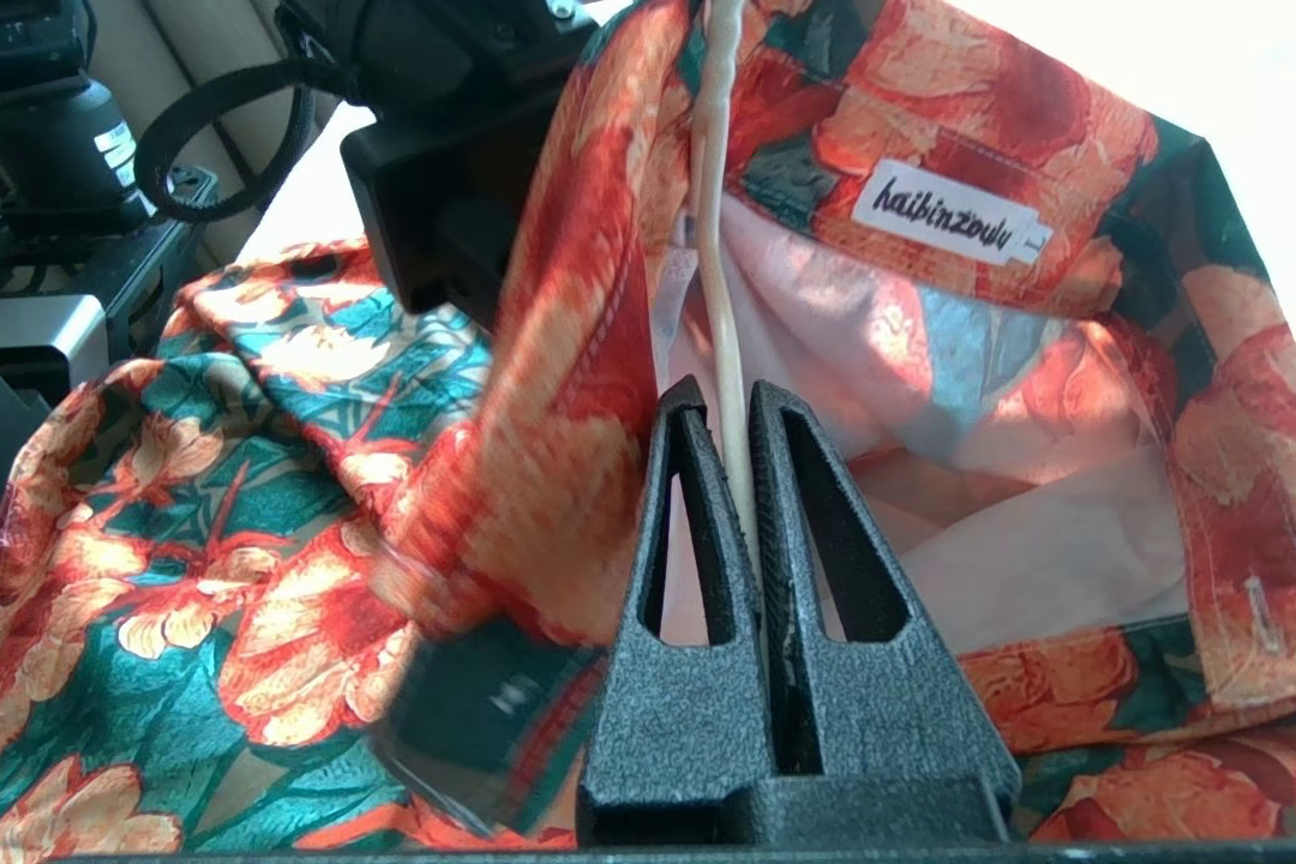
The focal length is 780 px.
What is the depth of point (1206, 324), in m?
0.180
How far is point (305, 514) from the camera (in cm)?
32.0
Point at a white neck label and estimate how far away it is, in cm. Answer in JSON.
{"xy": [918, 205], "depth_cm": 16.6}
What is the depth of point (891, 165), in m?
0.160
